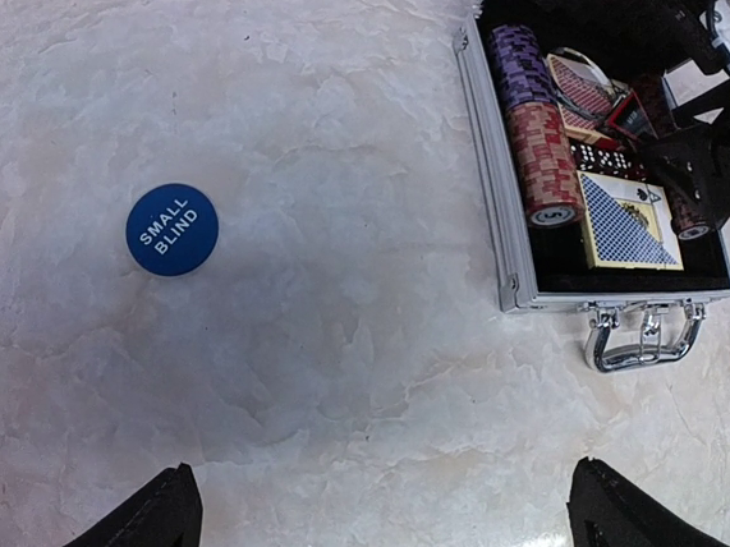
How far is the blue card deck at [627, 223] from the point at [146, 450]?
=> about 30.2 centimetres
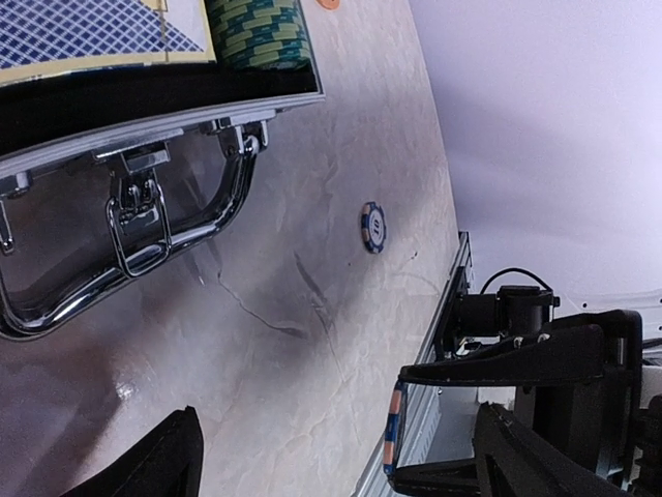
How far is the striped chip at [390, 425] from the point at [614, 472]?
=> about 10.1 centimetres
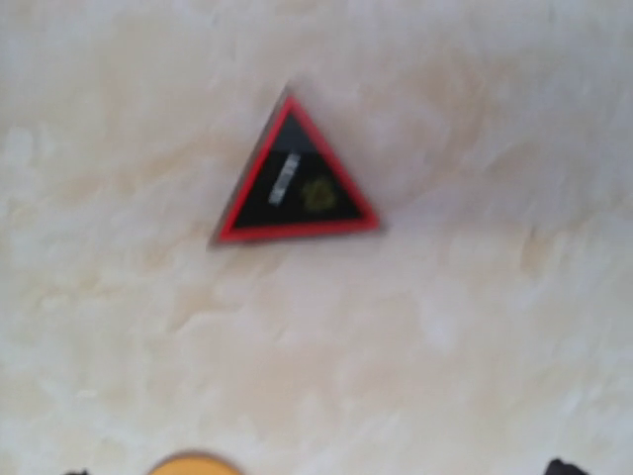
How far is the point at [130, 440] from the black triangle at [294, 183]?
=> about 11.8 centimetres
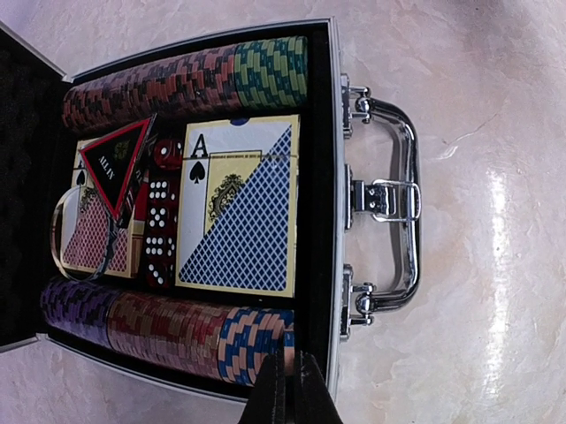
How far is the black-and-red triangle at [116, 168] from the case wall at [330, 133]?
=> about 12.2 centimetres
